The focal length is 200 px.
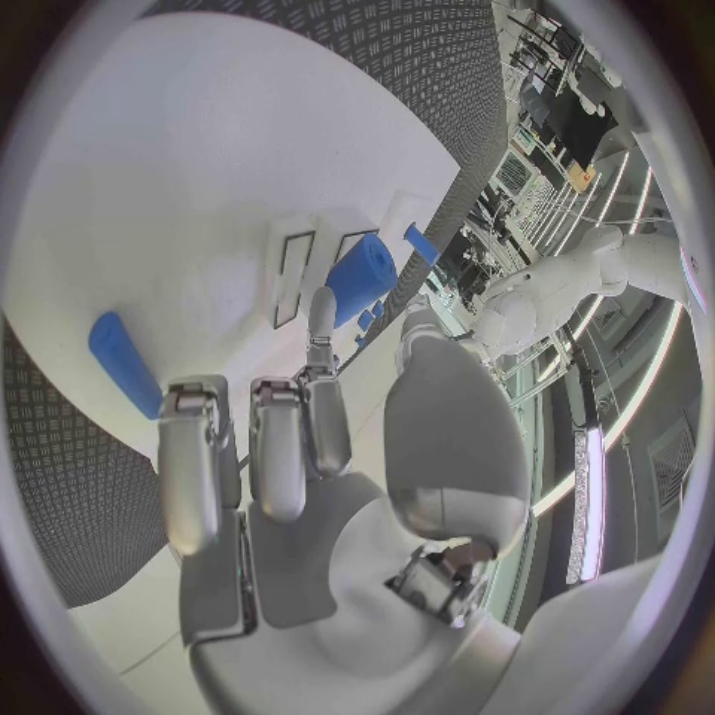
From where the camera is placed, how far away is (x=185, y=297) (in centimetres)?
7.0

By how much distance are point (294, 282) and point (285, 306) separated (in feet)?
0.051

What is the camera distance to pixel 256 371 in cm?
16.6

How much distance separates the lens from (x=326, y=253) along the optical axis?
113 millimetres

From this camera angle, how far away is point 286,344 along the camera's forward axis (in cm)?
18.0

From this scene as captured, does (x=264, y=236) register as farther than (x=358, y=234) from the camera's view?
No

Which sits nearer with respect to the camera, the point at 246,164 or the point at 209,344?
the point at 246,164

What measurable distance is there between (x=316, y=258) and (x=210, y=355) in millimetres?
80

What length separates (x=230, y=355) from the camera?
4.78 inches

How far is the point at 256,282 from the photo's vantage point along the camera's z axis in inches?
4.04

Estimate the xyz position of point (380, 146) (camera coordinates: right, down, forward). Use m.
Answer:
(0.019, -0.106, 0.099)

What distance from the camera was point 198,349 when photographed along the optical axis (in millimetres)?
94

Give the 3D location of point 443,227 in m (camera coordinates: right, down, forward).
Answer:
(0.202, -0.225, 0.372)

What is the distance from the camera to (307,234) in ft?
0.305

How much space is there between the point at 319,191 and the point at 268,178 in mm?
33

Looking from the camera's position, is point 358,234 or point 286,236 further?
point 358,234

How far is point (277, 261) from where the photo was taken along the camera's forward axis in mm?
93

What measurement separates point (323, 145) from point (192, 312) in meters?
0.090

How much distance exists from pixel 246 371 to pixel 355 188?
0.448ft

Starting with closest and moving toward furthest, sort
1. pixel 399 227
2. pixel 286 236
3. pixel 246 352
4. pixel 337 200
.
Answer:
pixel 286 236, pixel 337 200, pixel 246 352, pixel 399 227

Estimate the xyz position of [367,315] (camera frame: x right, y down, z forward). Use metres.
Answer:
(0.025, -0.048, 0.286)

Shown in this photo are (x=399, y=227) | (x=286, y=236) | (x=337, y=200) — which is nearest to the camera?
(x=286, y=236)

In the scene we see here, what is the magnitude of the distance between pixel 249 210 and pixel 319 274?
57 millimetres
